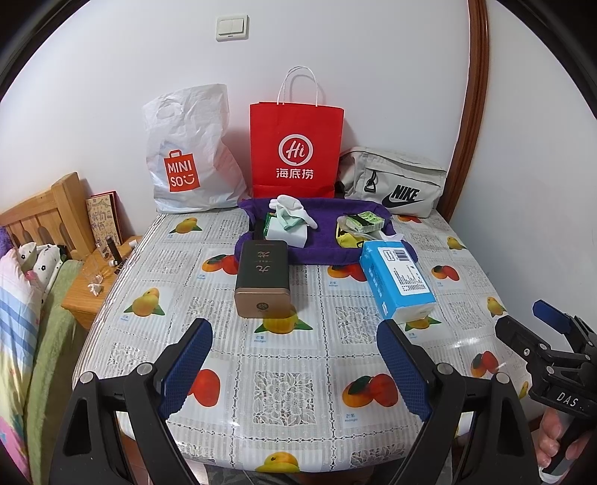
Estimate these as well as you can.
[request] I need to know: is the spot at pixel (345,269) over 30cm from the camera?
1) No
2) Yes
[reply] 2
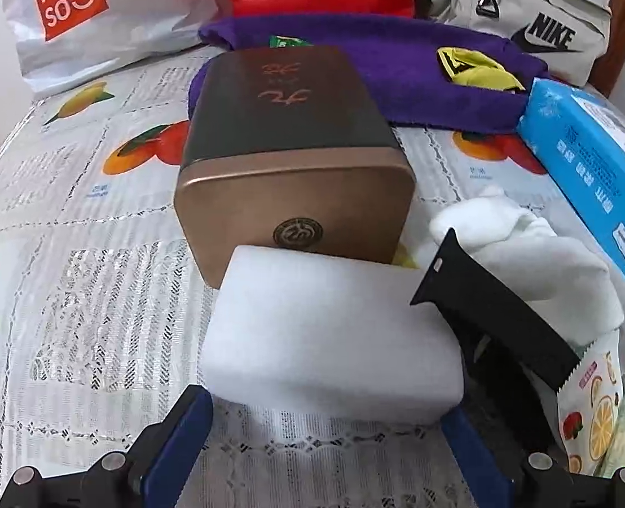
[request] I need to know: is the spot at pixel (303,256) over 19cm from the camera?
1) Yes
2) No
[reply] 2
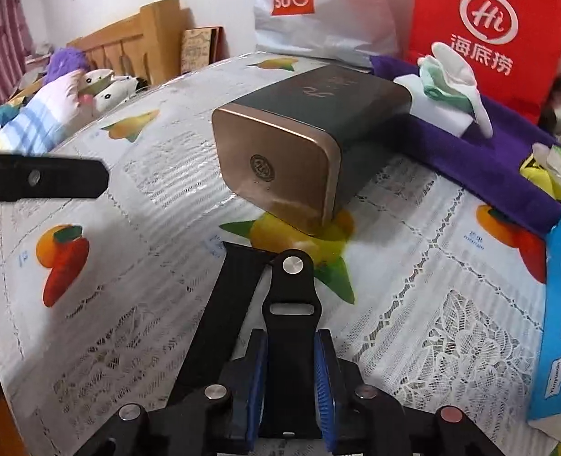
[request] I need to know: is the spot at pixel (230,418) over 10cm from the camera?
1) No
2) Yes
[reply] 1
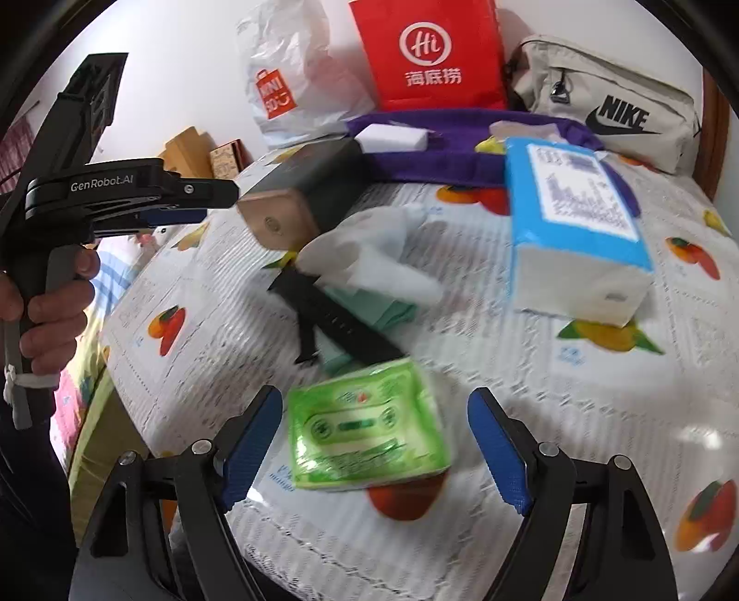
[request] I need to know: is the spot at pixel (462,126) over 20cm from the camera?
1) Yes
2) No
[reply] 1
